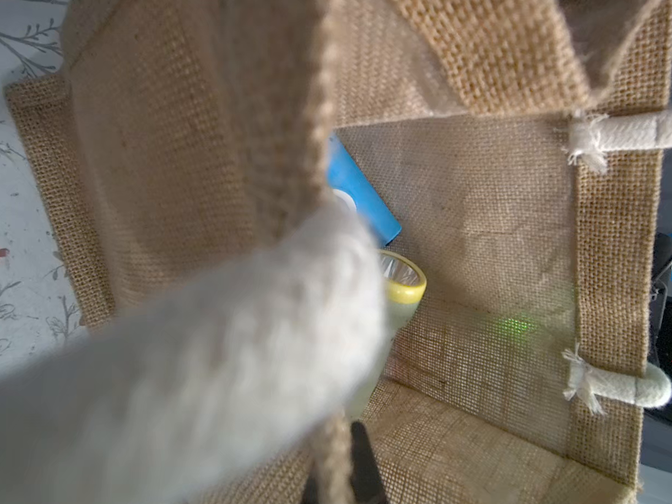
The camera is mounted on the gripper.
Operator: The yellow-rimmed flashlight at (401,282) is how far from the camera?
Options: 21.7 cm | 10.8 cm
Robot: 21.7 cm
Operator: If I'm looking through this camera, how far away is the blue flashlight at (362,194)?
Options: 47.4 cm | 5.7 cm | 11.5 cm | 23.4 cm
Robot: 23.4 cm
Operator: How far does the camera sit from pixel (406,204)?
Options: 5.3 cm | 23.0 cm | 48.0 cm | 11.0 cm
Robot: 23.0 cm
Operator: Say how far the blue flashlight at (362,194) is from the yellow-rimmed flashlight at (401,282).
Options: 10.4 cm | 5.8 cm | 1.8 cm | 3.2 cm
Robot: 5.8 cm
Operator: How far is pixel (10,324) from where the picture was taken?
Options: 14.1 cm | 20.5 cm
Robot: 20.5 cm
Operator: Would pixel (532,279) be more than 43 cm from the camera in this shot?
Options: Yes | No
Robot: No
